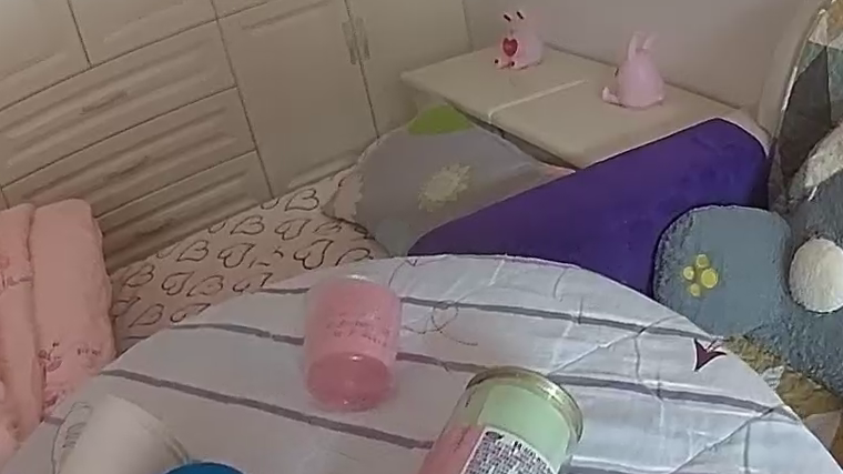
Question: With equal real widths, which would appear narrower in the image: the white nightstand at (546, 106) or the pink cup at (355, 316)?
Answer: the white nightstand

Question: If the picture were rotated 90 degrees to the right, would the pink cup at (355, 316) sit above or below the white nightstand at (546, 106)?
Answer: above

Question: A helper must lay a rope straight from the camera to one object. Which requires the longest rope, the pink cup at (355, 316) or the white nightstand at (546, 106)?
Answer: the white nightstand

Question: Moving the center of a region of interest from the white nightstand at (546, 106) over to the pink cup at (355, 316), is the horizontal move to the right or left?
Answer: left

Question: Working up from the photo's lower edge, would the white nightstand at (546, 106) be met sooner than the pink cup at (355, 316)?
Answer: no

